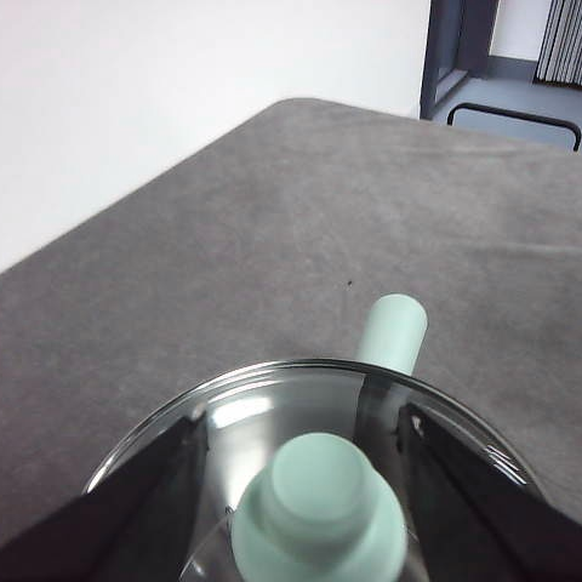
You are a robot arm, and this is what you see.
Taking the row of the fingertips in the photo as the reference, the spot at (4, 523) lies below it.
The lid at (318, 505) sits 3cm from the gripper's fingertips.
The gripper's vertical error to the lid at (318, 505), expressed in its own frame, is 3cm down.
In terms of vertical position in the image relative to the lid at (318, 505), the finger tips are further up.
